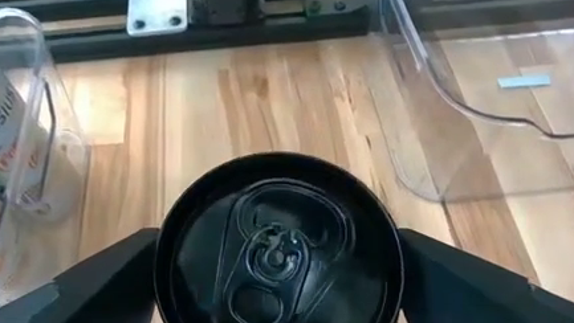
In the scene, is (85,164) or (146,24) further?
(146,24)

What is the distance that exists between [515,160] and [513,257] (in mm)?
73

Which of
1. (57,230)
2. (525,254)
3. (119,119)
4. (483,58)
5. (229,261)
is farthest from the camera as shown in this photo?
(483,58)

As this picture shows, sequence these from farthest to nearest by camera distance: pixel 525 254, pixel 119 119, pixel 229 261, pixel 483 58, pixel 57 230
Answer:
pixel 483 58 > pixel 119 119 > pixel 525 254 > pixel 57 230 > pixel 229 261

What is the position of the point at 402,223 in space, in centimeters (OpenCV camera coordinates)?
(7.5, 4.1, 29.0)

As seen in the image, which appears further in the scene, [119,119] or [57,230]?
[119,119]

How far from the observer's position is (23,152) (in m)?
0.209

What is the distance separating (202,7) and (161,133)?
10.9cm

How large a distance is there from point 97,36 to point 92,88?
4.4 cm

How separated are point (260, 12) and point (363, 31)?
89mm

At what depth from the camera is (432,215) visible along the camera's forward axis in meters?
0.294

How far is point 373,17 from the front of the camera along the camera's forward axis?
37.2 cm

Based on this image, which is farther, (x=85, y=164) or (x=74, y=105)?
(x=74, y=105)

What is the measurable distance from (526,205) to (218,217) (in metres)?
0.269

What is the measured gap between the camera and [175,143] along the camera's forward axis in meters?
0.315

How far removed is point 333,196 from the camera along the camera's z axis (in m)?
0.100

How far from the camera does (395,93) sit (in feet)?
1.138

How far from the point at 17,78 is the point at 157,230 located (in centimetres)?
17.6

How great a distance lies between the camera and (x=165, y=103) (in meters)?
0.333

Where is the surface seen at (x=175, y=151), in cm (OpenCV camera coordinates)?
(-8.3, -0.7, 31.1)

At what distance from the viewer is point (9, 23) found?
233 mm

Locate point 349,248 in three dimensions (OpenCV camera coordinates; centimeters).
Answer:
(1.3, 1.9, 9.6)

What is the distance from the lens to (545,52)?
0.375 metres
